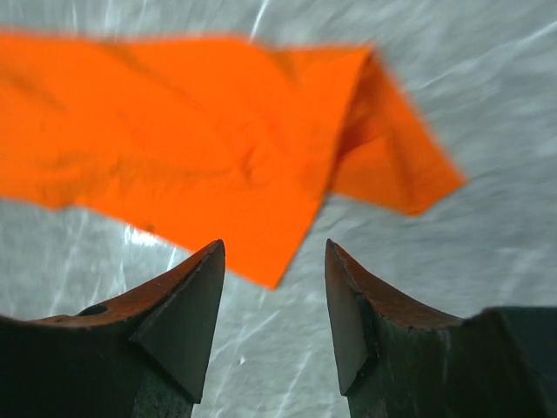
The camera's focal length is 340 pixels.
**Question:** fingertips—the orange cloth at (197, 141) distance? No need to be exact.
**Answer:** 0.13 m

